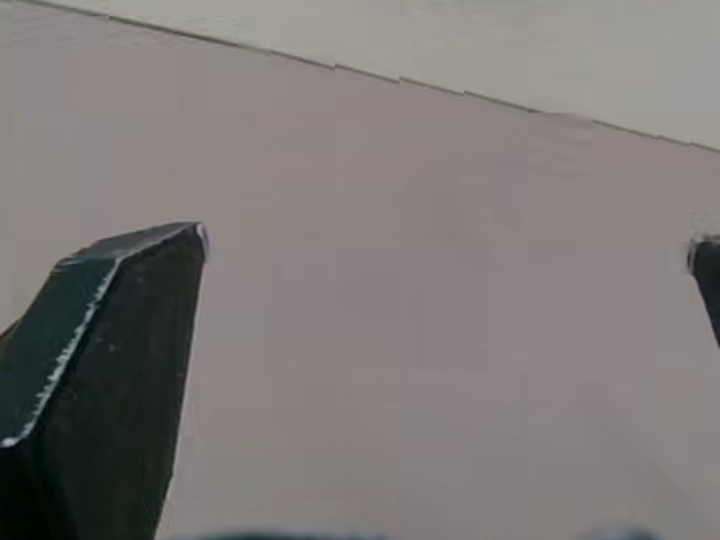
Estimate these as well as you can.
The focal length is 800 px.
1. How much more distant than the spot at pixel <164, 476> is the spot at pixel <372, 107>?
0.24 m
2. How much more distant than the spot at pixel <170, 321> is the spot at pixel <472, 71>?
0.25 m
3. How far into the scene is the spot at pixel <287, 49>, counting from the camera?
0.34 m
